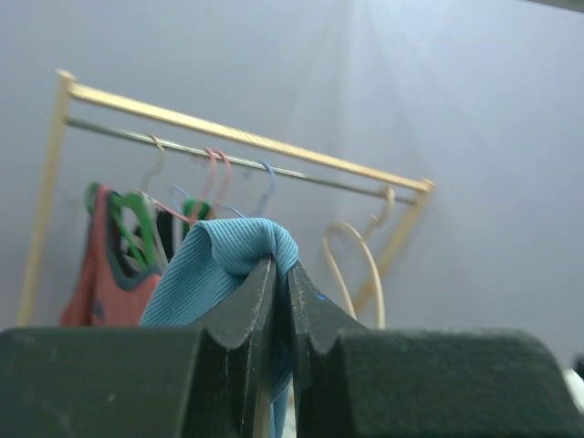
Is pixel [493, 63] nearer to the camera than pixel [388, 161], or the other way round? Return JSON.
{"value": "pixel [493, 63]"}

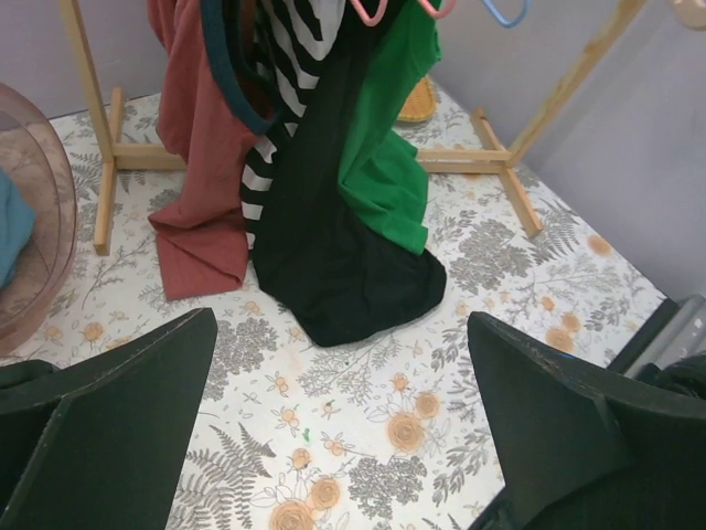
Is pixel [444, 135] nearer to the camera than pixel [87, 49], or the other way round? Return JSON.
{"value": "pixel [87, 49]"}

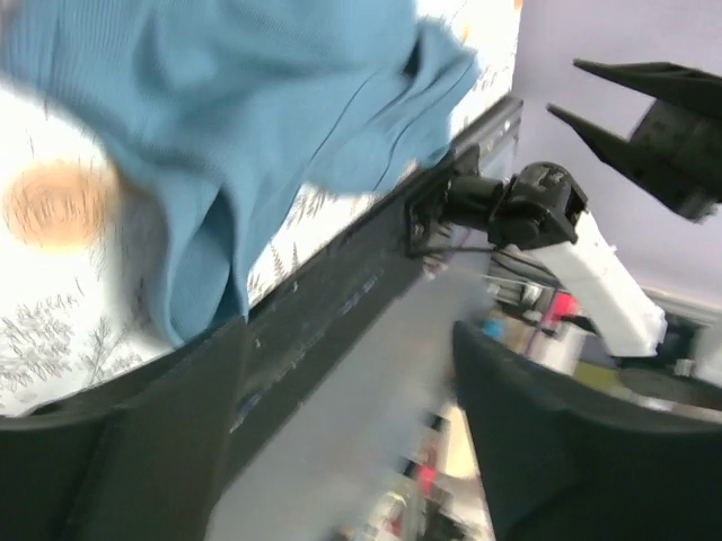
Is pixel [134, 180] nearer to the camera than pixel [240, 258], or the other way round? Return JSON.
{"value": "pixel [134, 180]"}

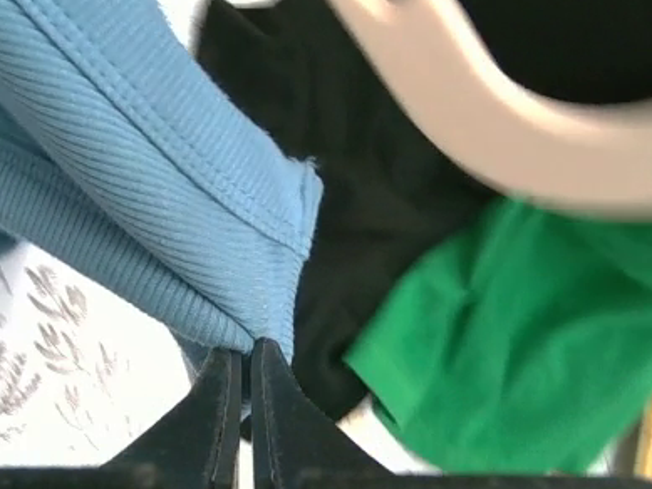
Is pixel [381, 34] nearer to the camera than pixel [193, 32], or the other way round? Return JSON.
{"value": "pixel [381, 34]"}

